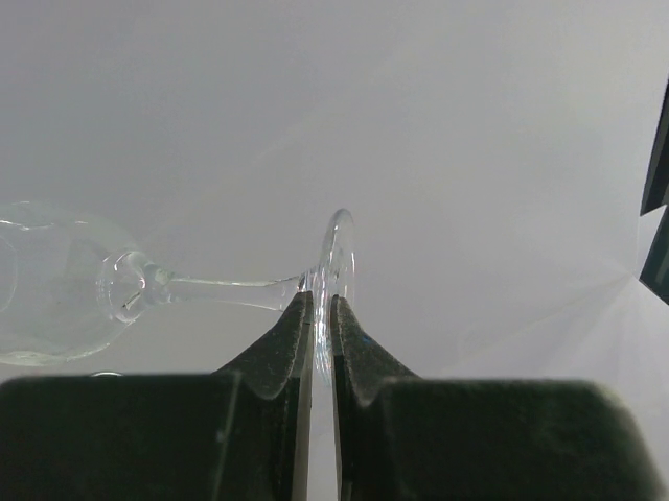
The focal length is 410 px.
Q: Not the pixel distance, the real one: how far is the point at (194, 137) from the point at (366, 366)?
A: 35.3 centimeters
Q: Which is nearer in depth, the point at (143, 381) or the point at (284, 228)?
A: The point at (143, 381)
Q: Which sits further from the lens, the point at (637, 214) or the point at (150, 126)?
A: The point at (637, 214)
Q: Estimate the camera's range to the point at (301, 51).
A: 35.8 centimeters
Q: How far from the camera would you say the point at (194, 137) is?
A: 38.2 centimeters
